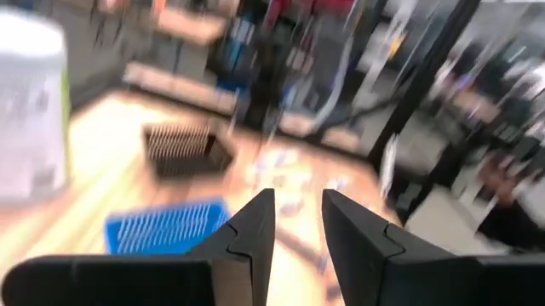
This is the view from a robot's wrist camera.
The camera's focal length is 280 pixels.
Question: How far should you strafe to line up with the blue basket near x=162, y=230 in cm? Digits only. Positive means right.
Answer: -16.4

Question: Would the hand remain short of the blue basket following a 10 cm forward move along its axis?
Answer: Yes

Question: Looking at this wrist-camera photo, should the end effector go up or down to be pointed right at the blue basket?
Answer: down

